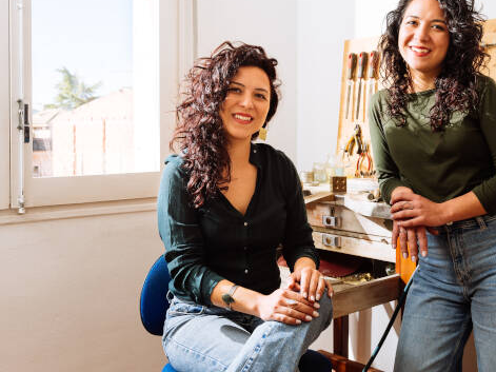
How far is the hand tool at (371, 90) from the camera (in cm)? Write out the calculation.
Edges: (370, 51), (364, 122)
Real size parallel to the image plane ≈ 32.8 cm
Apparent size = √((370 − 364)² + (122 − 51)²) = 71 px
Focal length ≈ 550 px
Depth = focal length × real size / apparent size = 550 × 32.8 / 71 = 254.1 cm
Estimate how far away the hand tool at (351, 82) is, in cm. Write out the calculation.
Edges: (353, 53), (348, 119)
Real size parallel to the image plane ≈ 32.0 cm
Apparent size = √((353 − 348)² + (119 − 53)²) = 66 px
Depth = focal length × real size / apparent size = 550 × 32.0 / 66 = 266.7 cm
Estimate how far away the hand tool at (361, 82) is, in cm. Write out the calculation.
Edges: (364, 51), (358, 120)
Real size parallel to the image plane ≈ 32.2 cm
Apparent size = √((364 − 358)² + (120 − 51)²) = 69 px
Depth = focal length × real size / apparent size = 550 × 32.2 / 69 = 256.7 cm
